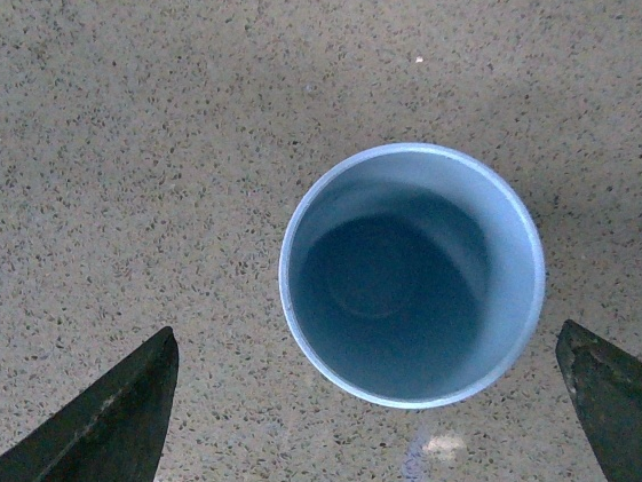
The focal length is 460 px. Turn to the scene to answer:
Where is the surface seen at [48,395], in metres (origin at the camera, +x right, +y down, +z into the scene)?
(-0.140, 0.079, 0.231)

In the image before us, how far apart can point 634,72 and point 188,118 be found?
0.247 m

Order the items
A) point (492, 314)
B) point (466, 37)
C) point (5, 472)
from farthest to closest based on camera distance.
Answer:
point (466, 37) → point (492, 314) → point (5, 472)

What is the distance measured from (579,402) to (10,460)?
0.099m

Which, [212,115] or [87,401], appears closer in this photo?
[87,401]

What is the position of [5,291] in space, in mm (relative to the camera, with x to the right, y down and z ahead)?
(-165, 26, 235)

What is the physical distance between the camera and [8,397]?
0.230 meters

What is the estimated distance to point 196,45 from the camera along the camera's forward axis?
0.249 metres

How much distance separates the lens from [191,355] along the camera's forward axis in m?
0.234

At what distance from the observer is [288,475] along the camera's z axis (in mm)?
229

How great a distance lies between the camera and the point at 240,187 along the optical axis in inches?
9.53

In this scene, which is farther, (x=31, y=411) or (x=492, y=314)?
(x=31, y=411)

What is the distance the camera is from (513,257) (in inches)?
5.76

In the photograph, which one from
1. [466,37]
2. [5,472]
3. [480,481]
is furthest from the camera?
[466,37]

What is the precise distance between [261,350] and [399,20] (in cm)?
19.5

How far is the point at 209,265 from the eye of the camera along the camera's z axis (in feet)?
0.781

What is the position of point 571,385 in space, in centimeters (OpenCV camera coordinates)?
(5.2, 3.0, 9.4)

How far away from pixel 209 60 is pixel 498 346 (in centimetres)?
20.6

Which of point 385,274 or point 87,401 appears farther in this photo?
point 385,274

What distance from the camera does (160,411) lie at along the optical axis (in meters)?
0.090

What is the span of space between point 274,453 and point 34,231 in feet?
0.557

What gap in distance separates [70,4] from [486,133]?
9.45 inches

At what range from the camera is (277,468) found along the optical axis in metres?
0.229
